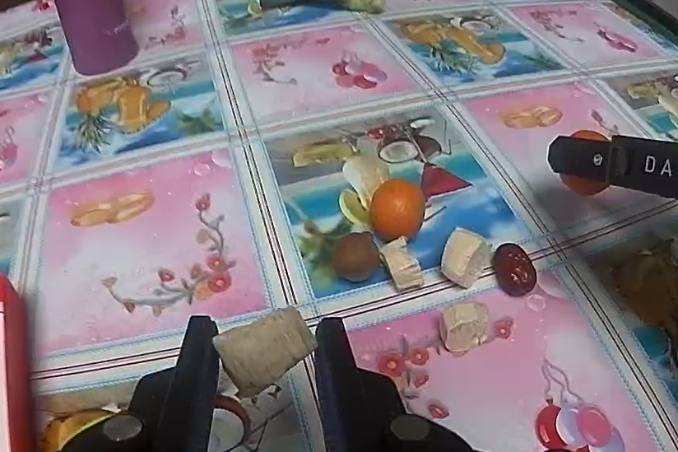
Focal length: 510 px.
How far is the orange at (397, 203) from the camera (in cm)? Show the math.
Real size: about 2.9 cm
Edges: (397, 179), (397, 237)
Size in the image = 237 - 179 = 58 px
Depth = focal length * real size / size in the image = 510 * 2.9 / 58 = 25.5 cm
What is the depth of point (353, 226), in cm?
27.2
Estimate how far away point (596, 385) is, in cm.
18.2
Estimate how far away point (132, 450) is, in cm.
7.2
